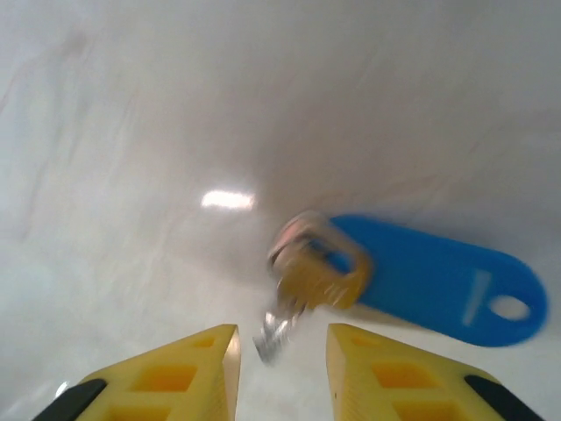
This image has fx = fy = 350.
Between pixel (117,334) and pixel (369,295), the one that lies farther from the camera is pixel (117,334).
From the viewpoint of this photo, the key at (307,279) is 88 millimetres away.
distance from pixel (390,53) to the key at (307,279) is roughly 55 millimetres
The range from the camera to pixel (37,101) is 90 millimetres.
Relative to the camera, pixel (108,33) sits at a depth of 74 millimetres.
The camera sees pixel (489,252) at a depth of 73 millimetres.
